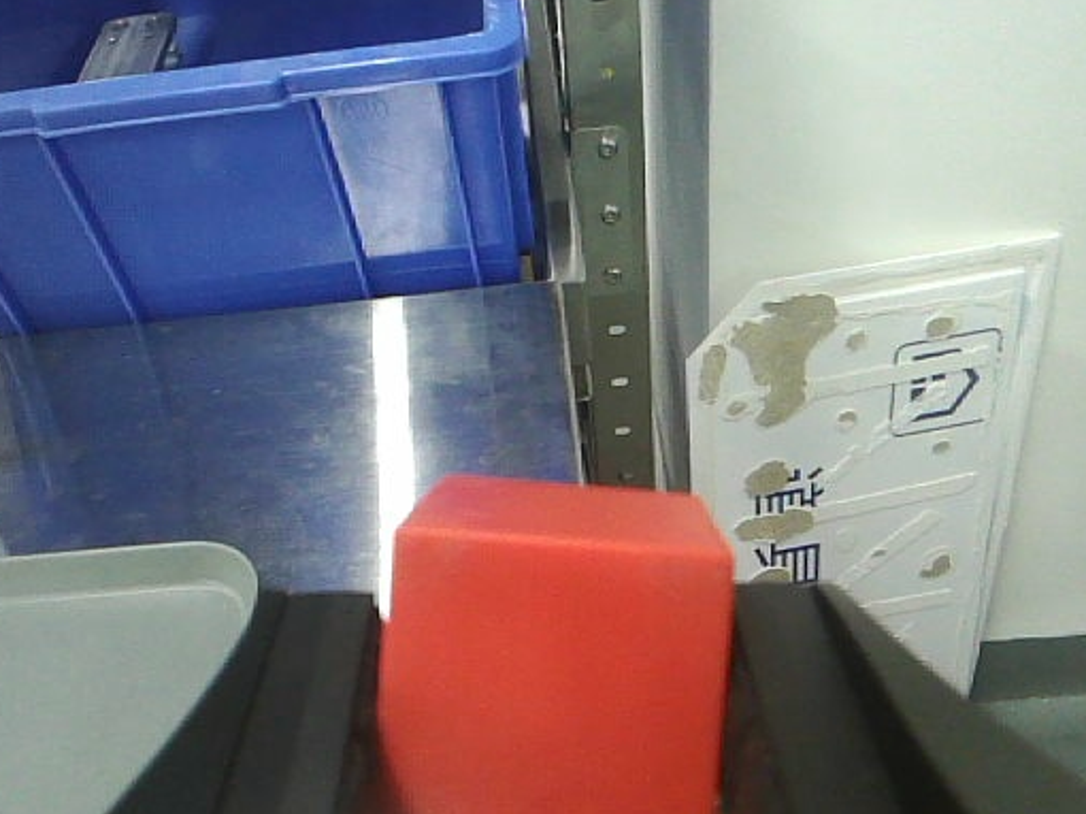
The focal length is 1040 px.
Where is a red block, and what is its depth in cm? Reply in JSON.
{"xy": [561, 644], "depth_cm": 9.7}
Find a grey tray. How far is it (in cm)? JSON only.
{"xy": [39, 687], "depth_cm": 37.5}
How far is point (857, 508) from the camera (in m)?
1.016
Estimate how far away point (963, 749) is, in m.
0.079
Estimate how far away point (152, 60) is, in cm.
80.6
